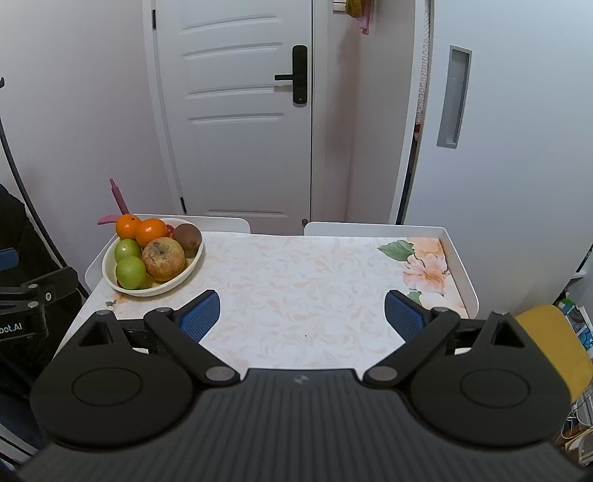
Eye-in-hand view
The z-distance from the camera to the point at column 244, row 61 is 109 cm.
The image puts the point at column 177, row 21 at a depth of 96 cm.
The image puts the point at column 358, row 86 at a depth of 102 cm.
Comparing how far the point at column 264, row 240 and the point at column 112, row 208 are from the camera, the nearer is the point at column 264, row 240.
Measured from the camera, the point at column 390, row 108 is 56 cm away.
